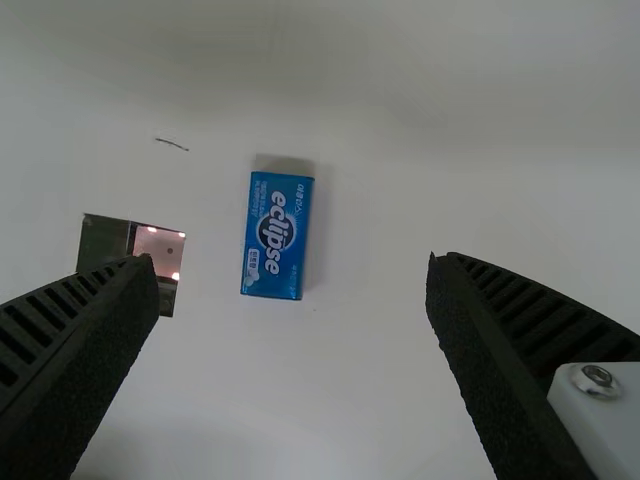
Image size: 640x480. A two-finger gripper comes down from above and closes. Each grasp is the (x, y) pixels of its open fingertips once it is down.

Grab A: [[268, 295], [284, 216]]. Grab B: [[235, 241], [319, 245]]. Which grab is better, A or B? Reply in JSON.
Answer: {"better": "B", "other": "finger_hits_object"}

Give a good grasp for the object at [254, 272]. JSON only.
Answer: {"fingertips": [[232, 229], [324, 240]]}

